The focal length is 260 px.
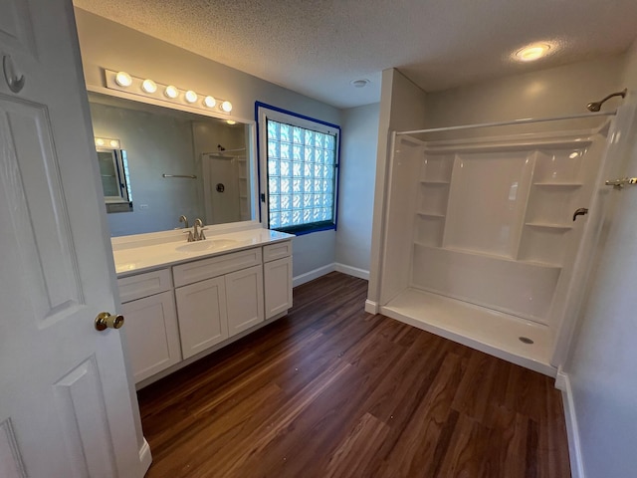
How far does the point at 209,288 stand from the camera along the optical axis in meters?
1.86

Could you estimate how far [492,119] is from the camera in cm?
247

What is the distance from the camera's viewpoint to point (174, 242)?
2.10 metres

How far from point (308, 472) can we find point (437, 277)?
7.86 feet

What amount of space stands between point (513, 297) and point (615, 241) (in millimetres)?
1415

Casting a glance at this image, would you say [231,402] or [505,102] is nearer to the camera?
[231,402]

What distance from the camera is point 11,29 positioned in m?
0.59

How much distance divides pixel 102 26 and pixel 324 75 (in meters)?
1.60

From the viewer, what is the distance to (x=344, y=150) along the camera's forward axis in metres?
3.56

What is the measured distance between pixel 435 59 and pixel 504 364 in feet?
7.94

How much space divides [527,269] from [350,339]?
5.91ft

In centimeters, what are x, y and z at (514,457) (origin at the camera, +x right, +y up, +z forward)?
(100, -112, 134)

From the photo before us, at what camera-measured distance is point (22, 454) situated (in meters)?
0.64

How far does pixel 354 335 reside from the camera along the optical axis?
2.36 meters

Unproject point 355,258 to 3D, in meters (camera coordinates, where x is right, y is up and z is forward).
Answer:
(0.53, -0.27, 3.72)

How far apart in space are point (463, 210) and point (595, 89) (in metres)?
1.29

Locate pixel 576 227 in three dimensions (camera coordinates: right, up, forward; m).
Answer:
(2.10, 0.09, 2.13)

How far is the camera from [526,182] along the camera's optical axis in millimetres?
2389

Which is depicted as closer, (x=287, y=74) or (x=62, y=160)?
(x=62, y=160)

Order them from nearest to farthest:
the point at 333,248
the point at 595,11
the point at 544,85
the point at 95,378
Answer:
the point at 95,378 → the point at 595,11 → the point at 544,85 → the point at 333,248

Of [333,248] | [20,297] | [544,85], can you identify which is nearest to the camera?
[20,297]

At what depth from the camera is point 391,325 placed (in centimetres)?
254

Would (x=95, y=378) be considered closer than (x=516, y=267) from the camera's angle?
Yes
